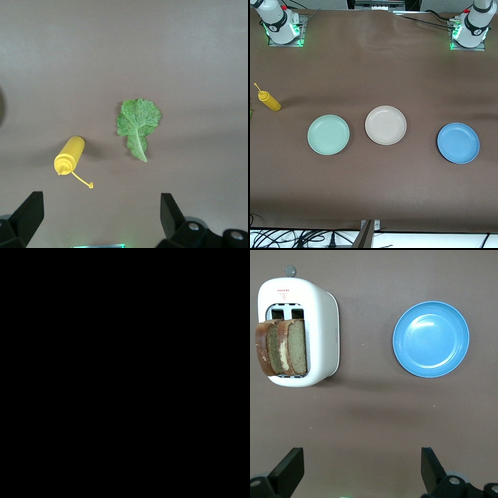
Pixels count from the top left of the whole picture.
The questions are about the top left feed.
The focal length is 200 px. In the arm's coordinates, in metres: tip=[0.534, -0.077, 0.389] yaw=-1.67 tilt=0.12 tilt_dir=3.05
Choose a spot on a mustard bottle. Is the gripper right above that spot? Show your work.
Mustard bottle: pixel (69, 155)
Going straight down, the gripper lands at: (111, 113)
Offset right in the picture: about -0.090 m
Offset up in the picture: about -0.067 m
Picture right, in the arm's axes = (cos(yaw), sin(yaw)) = (cos(-1.67), sin(-1.67)) = (-0.099, -0.995)
Picture up, in the arm's axes = (-sin(yaw), cos(yaw)) = (0.995, -0.099)
Move = offset right * picture right + offset up * picture up = -0.090 * (-0.099, -0.995) + (-0.067) * (0.995, -0.099) = (-0.058, 0.096) m
Goal = tip + move = (0.534, -0.077) + (-0.058, 0.096) = (0.476, 0.019) m
Length of the move = sqrt((-0.058)^2 + 0.096^2) = 0.112 m
Lined up (within 0.02 m)? 0.112 >= 0.02, so no
